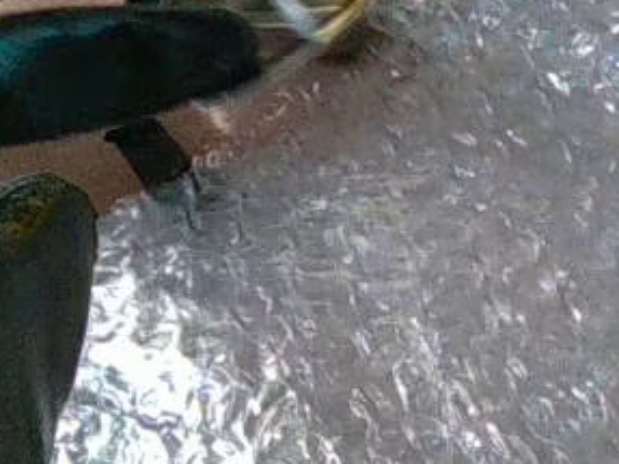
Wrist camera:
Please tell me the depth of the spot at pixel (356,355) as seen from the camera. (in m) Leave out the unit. 0.138
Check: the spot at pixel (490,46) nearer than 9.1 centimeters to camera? Nope
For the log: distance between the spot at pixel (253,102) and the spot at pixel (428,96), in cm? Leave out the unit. 5.3
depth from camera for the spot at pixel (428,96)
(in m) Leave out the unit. 0.168
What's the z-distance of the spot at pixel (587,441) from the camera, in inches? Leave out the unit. 4.5
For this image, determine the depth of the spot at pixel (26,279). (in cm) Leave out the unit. 8.1
